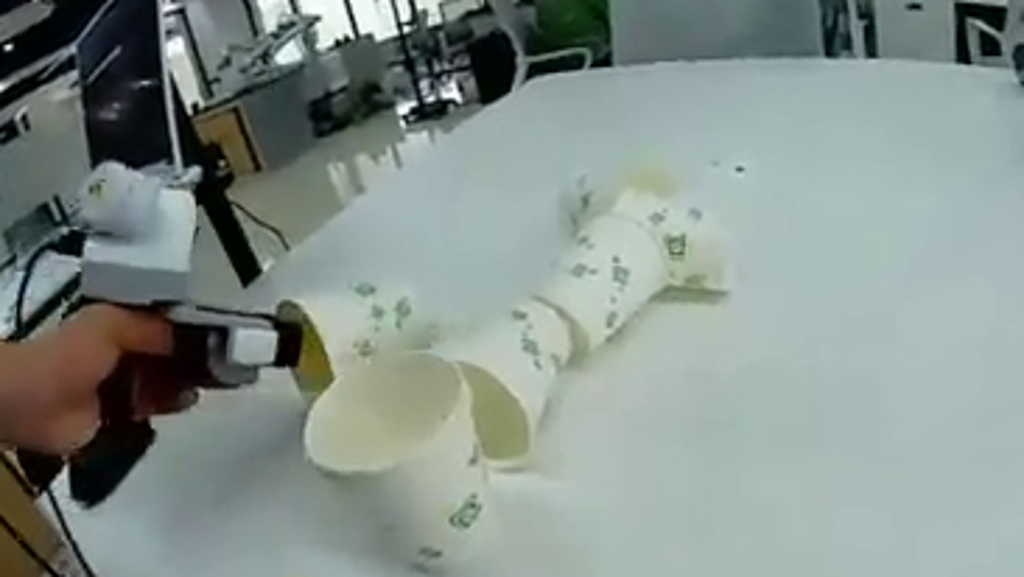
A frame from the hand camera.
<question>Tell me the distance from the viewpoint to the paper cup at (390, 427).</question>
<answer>256 mm</answer>
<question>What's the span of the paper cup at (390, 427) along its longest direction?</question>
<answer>101 mm</answer>
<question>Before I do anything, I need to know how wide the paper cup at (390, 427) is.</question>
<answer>57 mm</answer>
